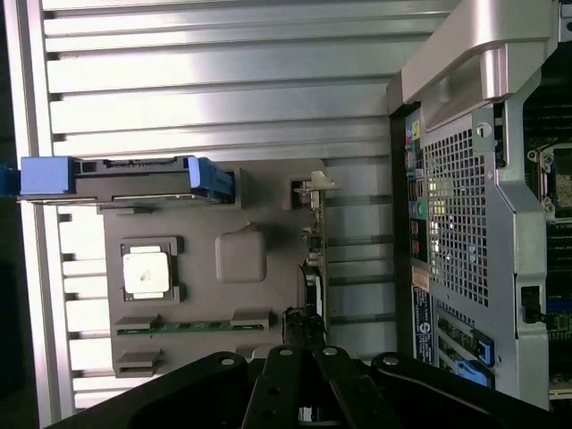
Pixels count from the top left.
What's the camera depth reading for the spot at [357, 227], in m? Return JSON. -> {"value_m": 0.35}
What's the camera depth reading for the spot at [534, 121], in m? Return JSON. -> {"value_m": 0.33}
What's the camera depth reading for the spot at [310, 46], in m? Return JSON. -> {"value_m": 0.34}
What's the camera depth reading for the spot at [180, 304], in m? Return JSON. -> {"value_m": 0.35}
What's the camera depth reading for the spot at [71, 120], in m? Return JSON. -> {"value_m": 0.35}
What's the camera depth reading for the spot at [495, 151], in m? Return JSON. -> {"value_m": 0.20}
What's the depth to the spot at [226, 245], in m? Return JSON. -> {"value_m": 0.20}
